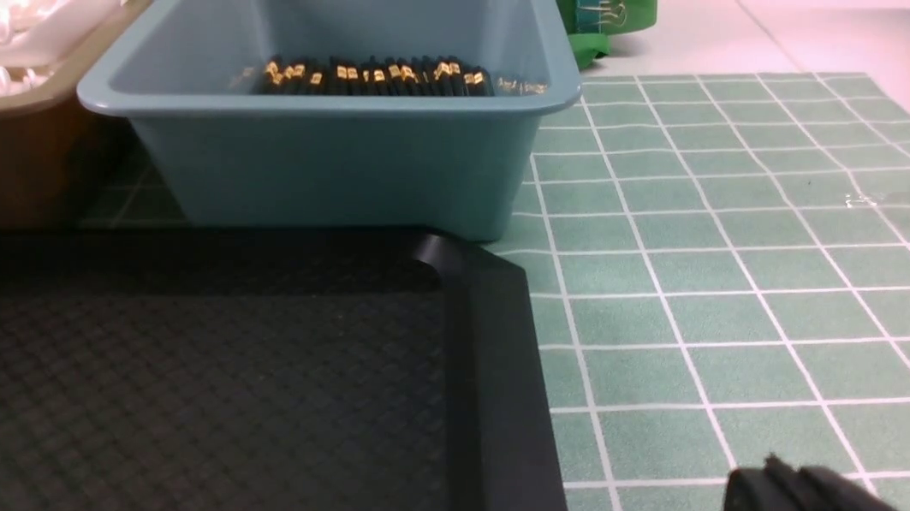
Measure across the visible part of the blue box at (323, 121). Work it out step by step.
Actual span ~ 17.6 cm
Edge pixels: (131, 121), (539, 121)
Span in pixels = 539 - 131 = 408 px
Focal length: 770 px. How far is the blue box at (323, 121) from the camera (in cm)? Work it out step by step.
Distance = focal length * actual span / span in pixels = 770 * 17.6 / 408 = 33.2 cm
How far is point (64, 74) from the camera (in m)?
0.36
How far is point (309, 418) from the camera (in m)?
0.29
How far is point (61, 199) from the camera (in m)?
0.39
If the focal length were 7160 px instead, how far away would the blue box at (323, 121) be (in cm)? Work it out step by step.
Distance = focal length * actual span / span in pixels = 7160 * 17.6 / 408 = 308.9 cm
